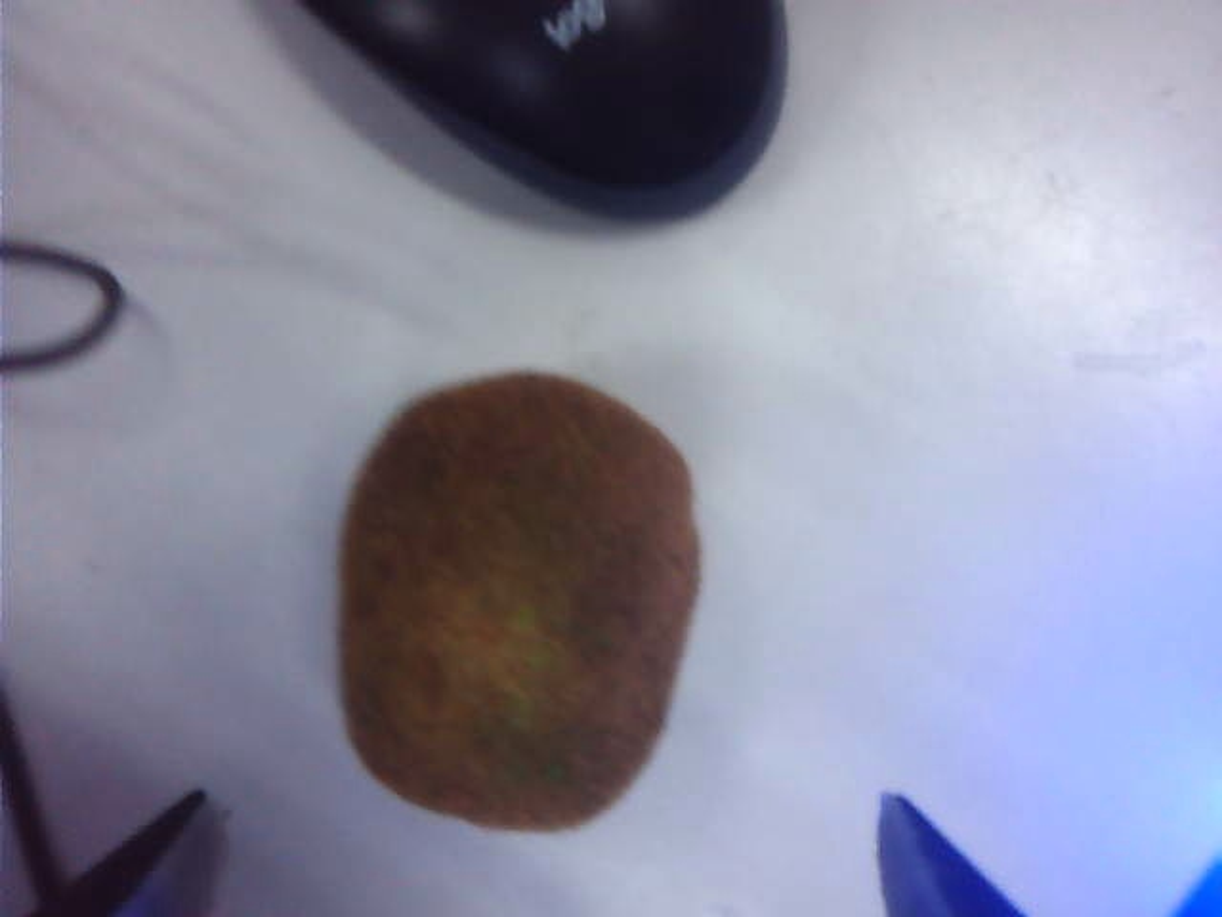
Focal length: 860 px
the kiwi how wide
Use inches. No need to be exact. Around 2 inches
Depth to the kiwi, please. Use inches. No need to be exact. Around 5 inches
